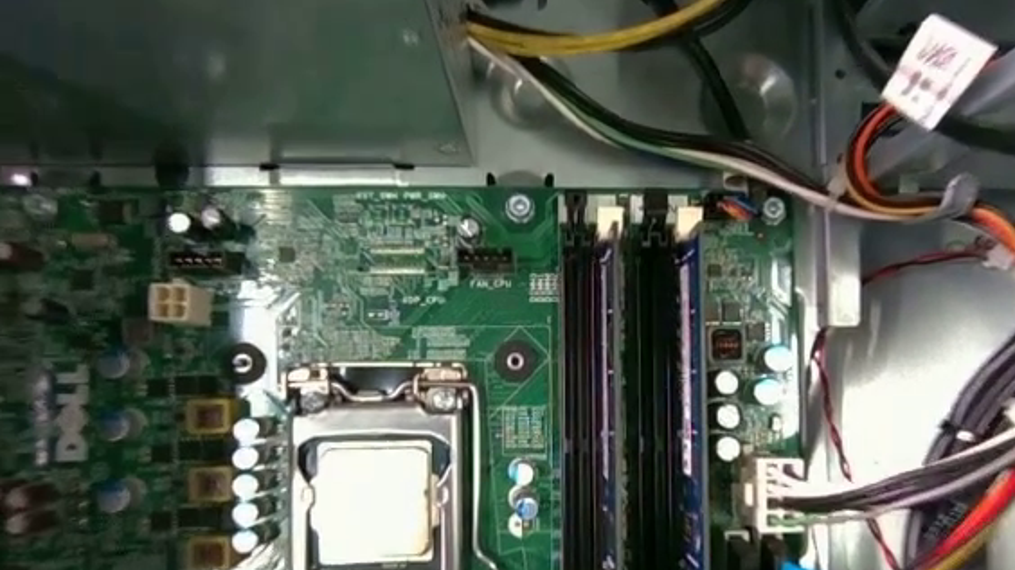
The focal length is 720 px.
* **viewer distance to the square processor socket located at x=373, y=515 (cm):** 19.2
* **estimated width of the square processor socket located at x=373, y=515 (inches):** 1.3
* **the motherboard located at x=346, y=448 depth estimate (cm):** 19.3
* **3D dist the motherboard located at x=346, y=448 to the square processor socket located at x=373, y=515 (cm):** 1.9
